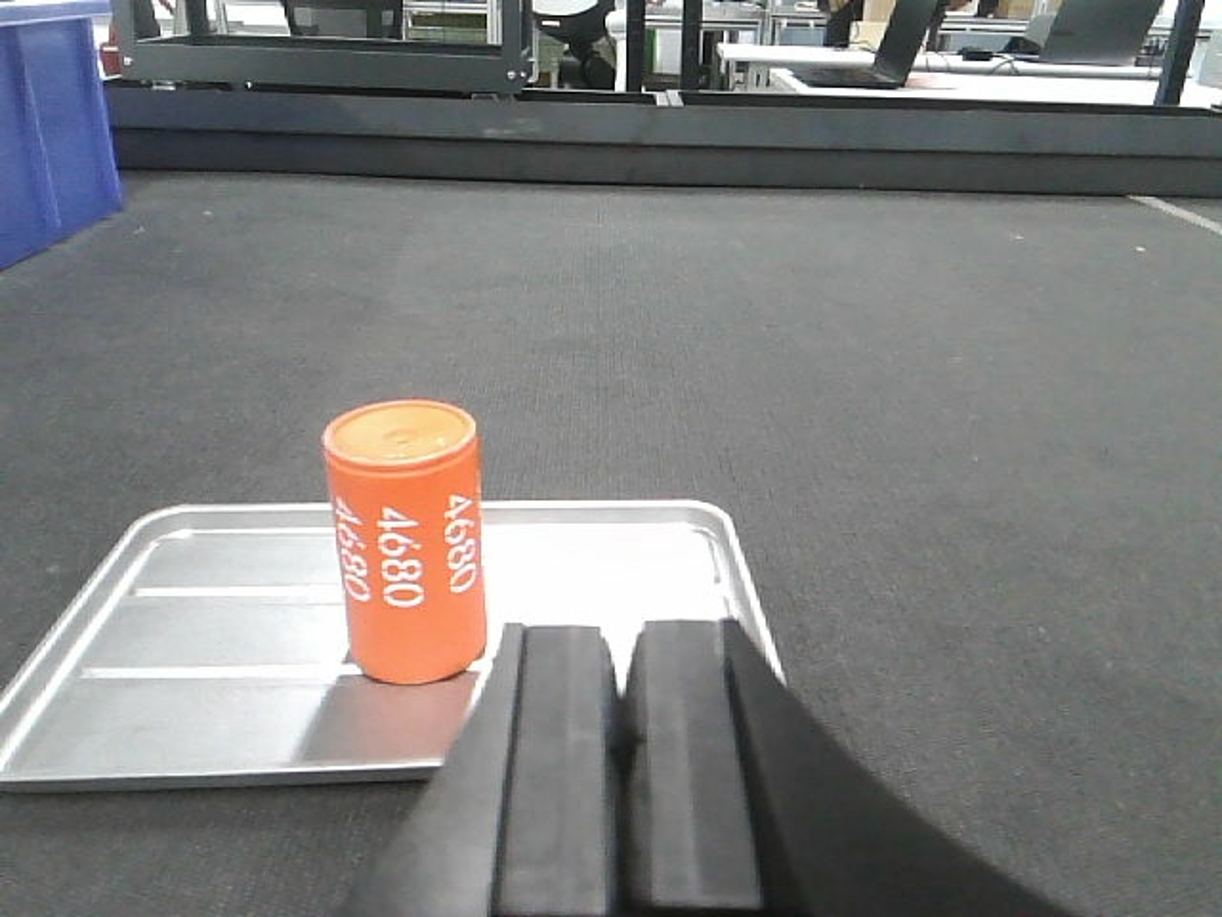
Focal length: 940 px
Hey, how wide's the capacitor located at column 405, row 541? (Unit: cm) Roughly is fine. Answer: Approximately 4 centimetres.
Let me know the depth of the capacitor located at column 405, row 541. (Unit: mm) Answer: Depth: 280 millimetres.
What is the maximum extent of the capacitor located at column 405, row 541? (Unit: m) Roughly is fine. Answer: It's 0.09 metres long.
